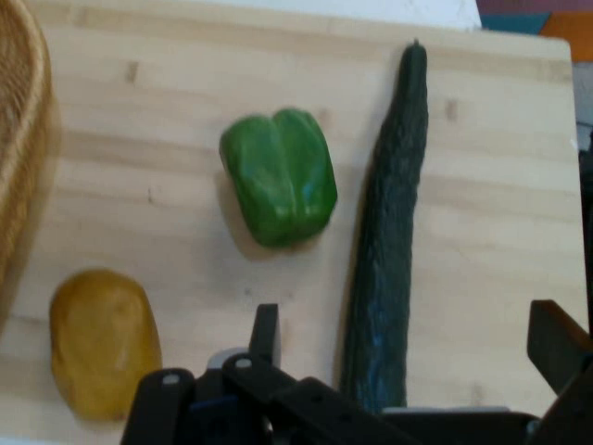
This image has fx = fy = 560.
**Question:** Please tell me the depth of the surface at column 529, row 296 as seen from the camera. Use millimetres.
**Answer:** About 370 mm.

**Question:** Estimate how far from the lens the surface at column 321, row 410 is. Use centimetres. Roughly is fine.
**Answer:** Somewhere near 10 cm.

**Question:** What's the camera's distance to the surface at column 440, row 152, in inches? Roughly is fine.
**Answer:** About 16 in from the camera.

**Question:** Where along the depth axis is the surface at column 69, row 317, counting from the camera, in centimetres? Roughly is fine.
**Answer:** Close to 31 cm.

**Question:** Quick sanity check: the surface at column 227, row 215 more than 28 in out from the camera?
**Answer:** No.

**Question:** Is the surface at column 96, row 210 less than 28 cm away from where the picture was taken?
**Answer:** No.

